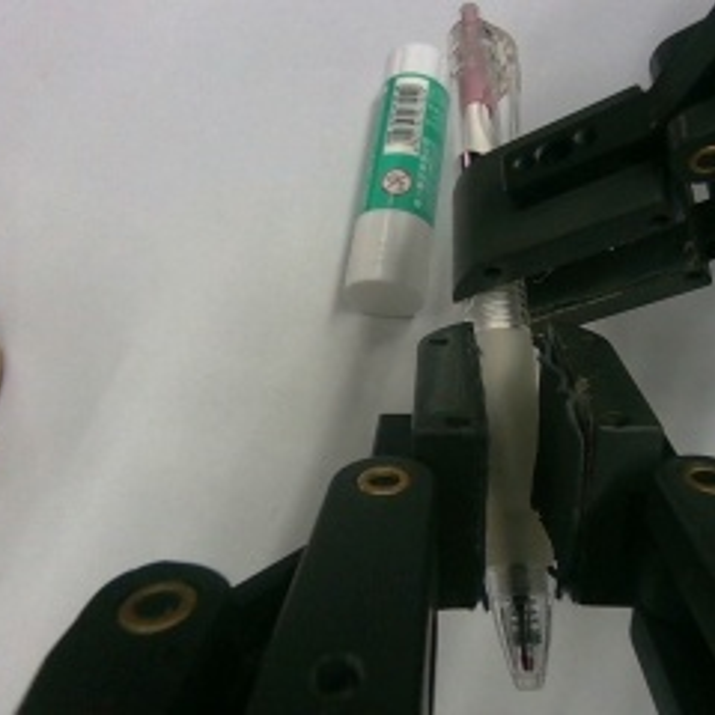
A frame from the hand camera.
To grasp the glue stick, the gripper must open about 22 millimetres.
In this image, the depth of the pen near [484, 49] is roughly 140 millimetres.
